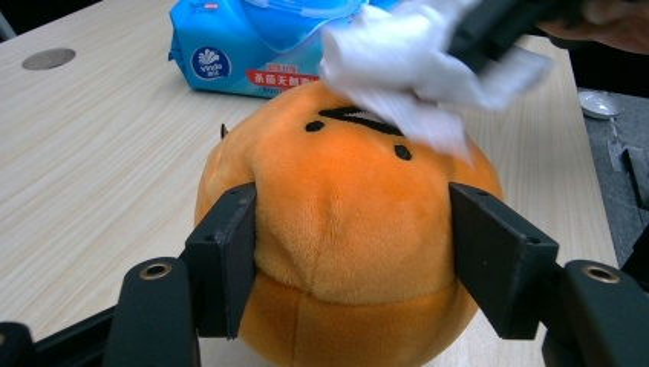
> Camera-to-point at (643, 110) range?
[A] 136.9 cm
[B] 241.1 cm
[A] 136.9 cm
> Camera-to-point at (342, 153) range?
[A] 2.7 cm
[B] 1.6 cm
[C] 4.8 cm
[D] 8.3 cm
[D] 8.3 cm
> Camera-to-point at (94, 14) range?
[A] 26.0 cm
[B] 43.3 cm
[B] 43.3 cm
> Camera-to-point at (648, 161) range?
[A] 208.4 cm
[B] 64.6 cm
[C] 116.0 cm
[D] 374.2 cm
[C] 116.0 cm
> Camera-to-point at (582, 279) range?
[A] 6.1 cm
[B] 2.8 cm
[A] 6.1 cm
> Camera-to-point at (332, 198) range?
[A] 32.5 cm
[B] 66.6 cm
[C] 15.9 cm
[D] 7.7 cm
[D] 7.7 cm
